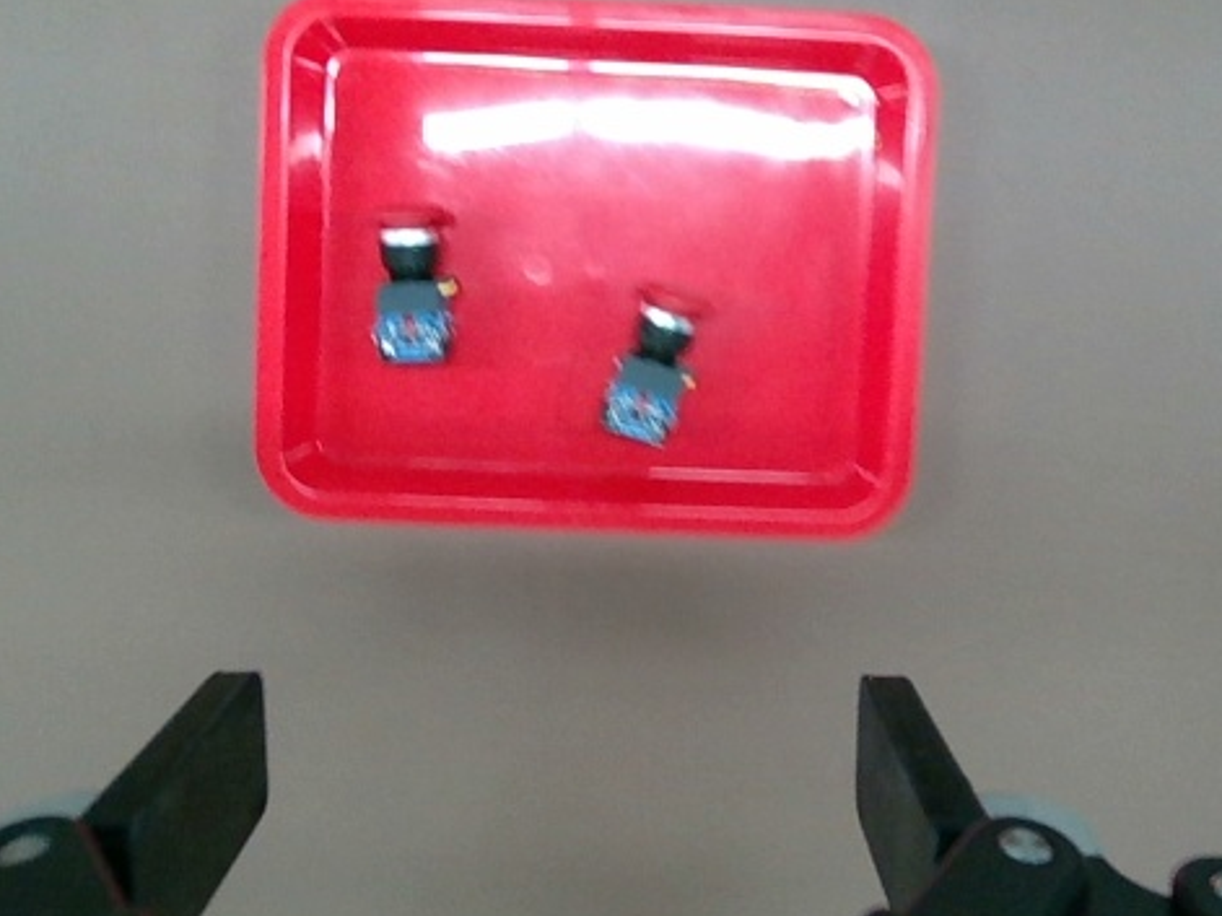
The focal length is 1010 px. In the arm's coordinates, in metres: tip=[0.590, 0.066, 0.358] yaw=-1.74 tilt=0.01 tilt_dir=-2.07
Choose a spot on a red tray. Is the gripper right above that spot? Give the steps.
Red tray: pixel (304, 463)
Where the gripper would land: (602, 372)
Gap right in the picture ≈ -0.154 m
Gap up in the picture ≈ -0.042 m
Picture right, in the arm's axes = (cos(yaw), sin(yaw)) = (cos(-1.74), sin(-1.74)) = (-0.168, -0.986)
Picture up, in the arm's axes = (-sin(yaw), cos(yaw)) = (0.986, -0.168)
Move = gap right · picture right + gap up · picture up = -0.154 · (-0.168, -0.986) + (-0.042) · (0.986, -0.168) = (-0.016, 0.159) m
Target = tip + move = (0.590, 0.066) + (-0.016, 0.159) = (0.574, 0.225) m
Distance to move = √((-0.016)² + 0.159²) = 0.160 m
Lined up (within 0.02 m)? 0.160 ≥ 0.02, so no
